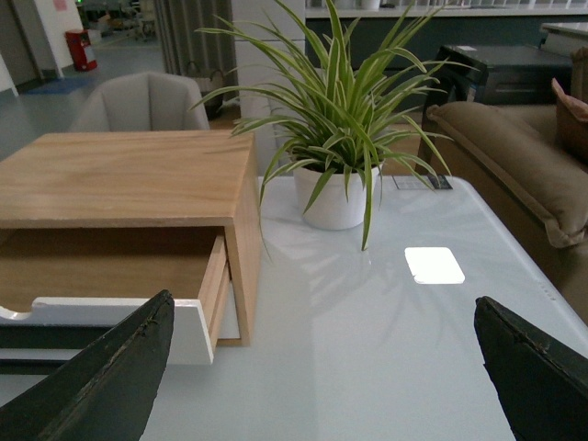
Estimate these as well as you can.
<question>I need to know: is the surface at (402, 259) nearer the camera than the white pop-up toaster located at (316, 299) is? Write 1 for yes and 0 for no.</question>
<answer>no white pop-up toaster in this image</answer>
<question>Find a cabinet. Give the pixel, then the depth in millimetres.</question>
<answer>(138, 179), 449 millimeters</answer>
